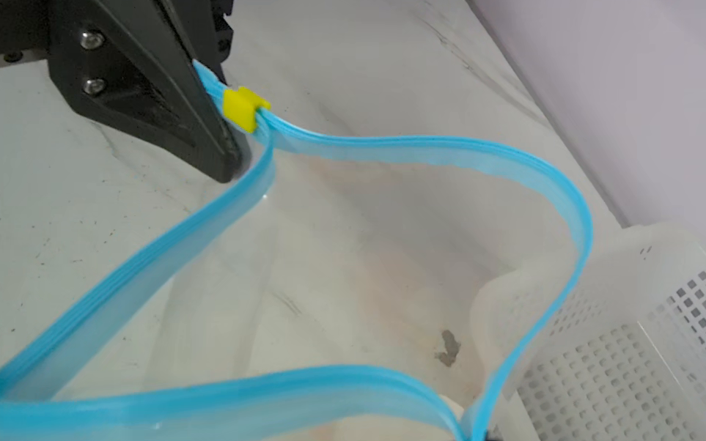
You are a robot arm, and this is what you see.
sensor-to-pixel (208, 127) distance	18.1 centimetres
pixel (357, 306) distance from pixel (332, 288)	2.7 centimetres
pixel (23, 231) z-depth	45.8 centimetres
d(pixel (208, 127), pixel (608, 336))	42.7 centimetres
